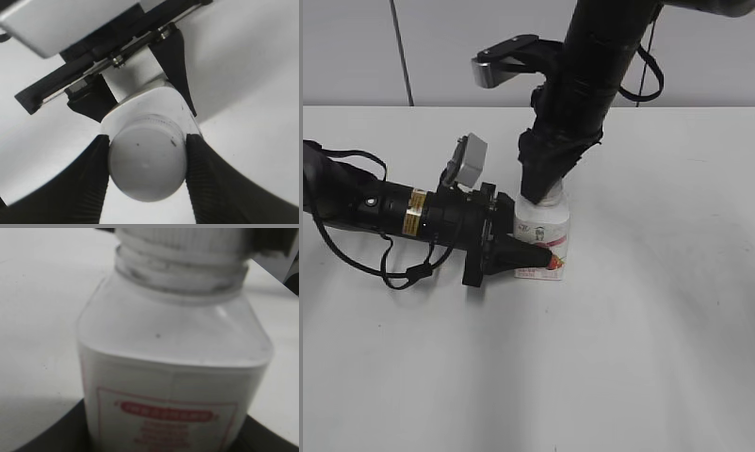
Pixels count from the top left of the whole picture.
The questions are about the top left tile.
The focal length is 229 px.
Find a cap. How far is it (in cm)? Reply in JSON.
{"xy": [147, 161], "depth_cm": 10.3}
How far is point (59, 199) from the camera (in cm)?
6.7
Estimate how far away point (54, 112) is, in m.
0.243
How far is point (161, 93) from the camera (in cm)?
13.1
